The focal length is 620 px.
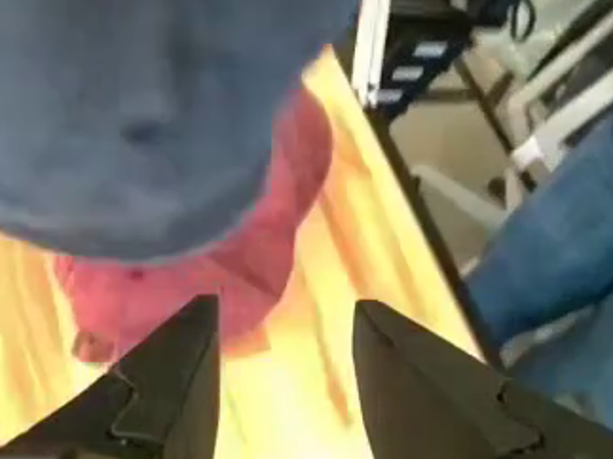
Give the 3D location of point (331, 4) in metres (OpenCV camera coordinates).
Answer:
(0.006, -0.062, 0.171)

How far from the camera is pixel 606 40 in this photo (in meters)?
1.37

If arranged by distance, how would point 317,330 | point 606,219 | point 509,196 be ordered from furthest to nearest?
point 509,196, point 606,219, point 317,330

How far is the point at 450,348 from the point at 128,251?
0.397ft

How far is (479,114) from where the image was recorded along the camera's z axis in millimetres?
2308

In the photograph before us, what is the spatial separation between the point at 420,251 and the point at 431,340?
45.5 cm

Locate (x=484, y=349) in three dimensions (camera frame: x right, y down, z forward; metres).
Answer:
(0.145, 0.099, 0.522)

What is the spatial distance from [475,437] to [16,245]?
0.35 m

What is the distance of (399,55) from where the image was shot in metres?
0.72

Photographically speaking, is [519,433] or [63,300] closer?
[519,433]

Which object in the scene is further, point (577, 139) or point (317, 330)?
point (577, 139)

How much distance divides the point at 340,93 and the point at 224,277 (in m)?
0.30

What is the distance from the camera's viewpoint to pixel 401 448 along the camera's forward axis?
8.7 cm

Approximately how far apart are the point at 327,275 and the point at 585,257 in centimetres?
54.2

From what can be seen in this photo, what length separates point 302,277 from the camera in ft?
1.51

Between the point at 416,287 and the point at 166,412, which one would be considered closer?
the point at 166,412

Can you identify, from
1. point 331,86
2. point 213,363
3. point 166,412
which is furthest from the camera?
point 331,86

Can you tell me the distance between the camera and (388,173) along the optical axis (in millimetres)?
566

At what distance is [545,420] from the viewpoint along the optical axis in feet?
0.23

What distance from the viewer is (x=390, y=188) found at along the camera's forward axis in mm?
558

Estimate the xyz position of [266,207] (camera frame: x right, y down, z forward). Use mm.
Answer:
(-26, -14, 388)

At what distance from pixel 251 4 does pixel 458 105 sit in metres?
2.21

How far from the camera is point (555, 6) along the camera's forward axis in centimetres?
229.5
